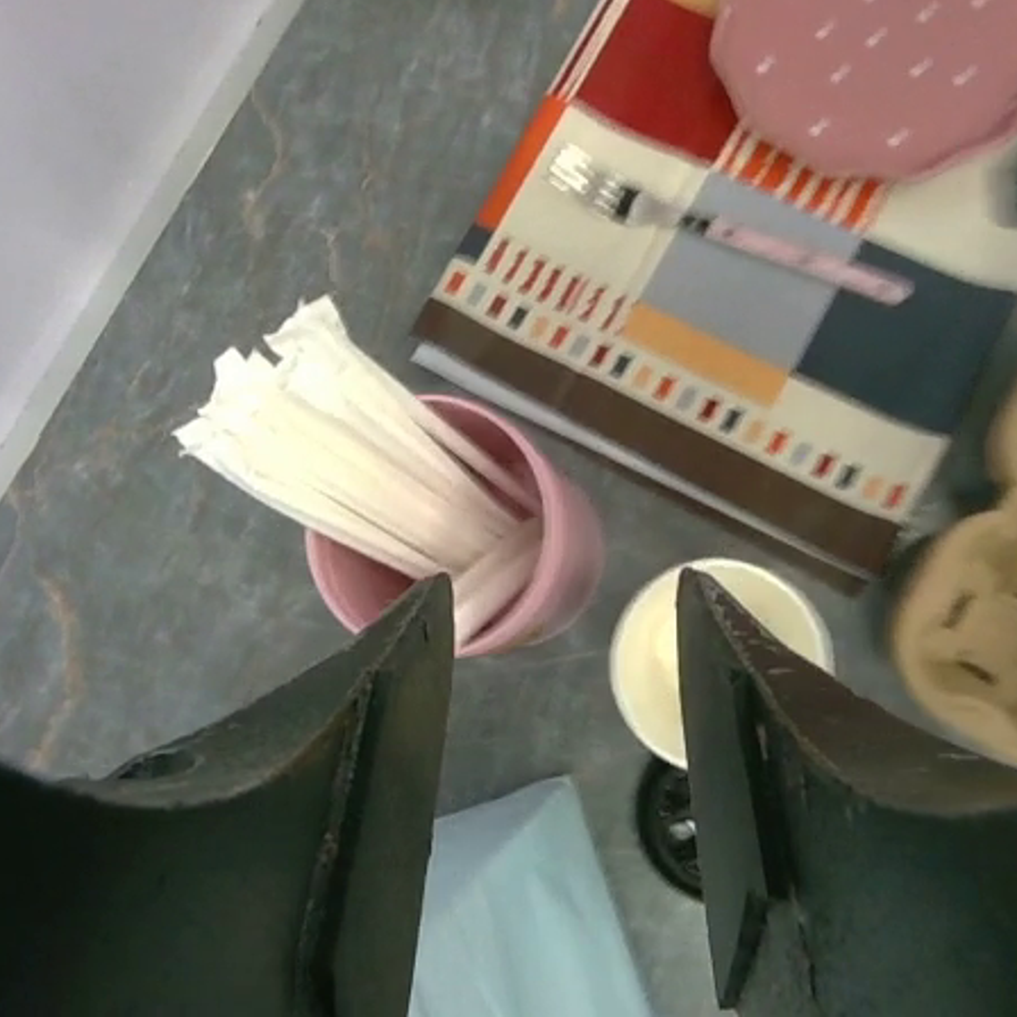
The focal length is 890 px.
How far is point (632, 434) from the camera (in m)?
0.508
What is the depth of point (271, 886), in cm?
5.7
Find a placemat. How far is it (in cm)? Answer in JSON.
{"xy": [779, 398], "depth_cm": 49.9}
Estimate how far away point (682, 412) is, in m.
0.506
